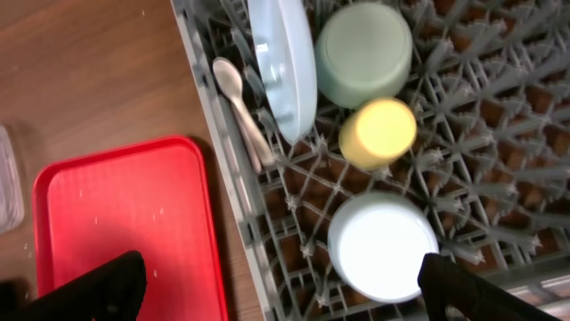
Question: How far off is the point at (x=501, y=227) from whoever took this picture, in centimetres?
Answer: The camera is 34.5 centimetres from the point at (x=501, y=227).

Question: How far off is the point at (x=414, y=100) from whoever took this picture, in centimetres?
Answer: The camera is 36.5 centimetres from the point at (x=414, y=100).

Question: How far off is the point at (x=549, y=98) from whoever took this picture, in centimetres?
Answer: The camera is 35.6 centimetres from the point at (x=549, y=98).

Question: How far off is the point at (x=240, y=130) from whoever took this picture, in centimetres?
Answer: The camera is 39.7 centimetres from the point at (x=240, y=130).

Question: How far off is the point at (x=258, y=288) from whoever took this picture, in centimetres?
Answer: The camera is 29.7 centimetres from the point at (x=258, y=288).

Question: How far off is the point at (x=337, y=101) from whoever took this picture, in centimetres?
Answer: The camera is 34.6 centimetres from the point at (x=337, y=101).

